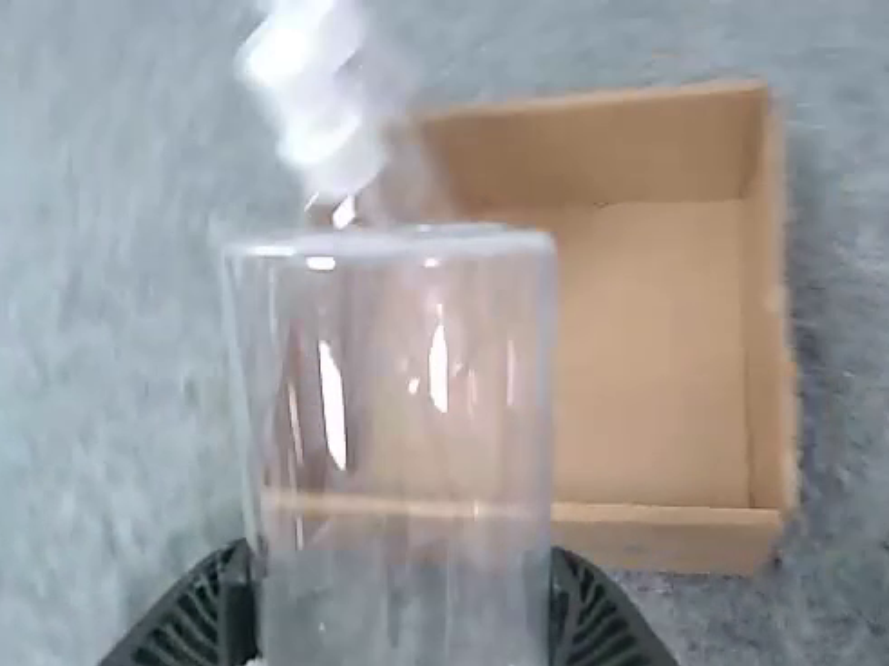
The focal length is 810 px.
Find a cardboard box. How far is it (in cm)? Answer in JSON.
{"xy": [656, 342], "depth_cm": 30.9}
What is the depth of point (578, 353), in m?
0.317
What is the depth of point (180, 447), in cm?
35.2
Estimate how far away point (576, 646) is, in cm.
11.0
